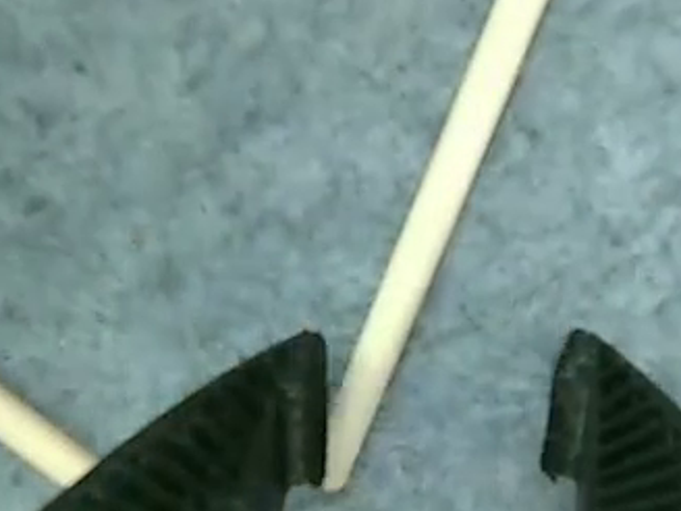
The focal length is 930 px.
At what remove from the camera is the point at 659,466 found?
9.9 cm

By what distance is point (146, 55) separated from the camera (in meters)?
0.13

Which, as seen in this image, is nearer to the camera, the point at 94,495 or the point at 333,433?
the point at 94,495

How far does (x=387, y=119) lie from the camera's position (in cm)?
12.5

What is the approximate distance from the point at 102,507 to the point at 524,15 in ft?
0.25

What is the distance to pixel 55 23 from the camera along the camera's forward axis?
0.421 feet

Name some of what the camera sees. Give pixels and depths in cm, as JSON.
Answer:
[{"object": "single chopstick", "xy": [505, 63], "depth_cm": 11.9}]

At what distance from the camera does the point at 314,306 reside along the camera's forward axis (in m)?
0.13

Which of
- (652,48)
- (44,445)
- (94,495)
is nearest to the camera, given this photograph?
(94,495)

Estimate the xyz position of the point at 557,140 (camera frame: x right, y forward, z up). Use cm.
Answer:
(2.9, 12.2, 1.5)

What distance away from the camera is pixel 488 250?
12.7 centimetres

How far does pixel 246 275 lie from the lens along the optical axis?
0.436 ft

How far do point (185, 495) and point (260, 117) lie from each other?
5.2 centimetres

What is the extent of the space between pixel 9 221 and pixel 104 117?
0.02 meters

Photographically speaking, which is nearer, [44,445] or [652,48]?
[652,48]

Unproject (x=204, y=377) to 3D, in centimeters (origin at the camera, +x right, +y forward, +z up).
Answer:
(-1.9, 13.7, -1.7)

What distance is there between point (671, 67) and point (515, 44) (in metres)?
0.02

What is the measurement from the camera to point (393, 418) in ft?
0.44
